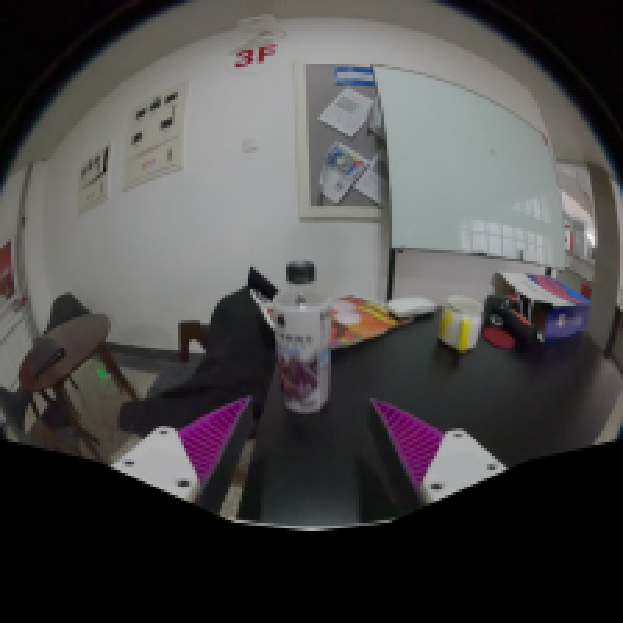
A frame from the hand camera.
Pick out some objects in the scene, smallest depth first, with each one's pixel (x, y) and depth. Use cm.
1. clear plastic bottle: [301, 312], 24.1 cm
2. white and yellow cup: [460, 324], 39.1 cm
3. red round lid: [499, 337], 43.4 cm
4. colorful magazine: [354, 321], 53.9 cm
5. white computer mouse: [404, 307], 54.0 cm
6. black jacket: [237, 360], 57.5 cm
7. gray bulletin board: [315, 112], 96.3 cm

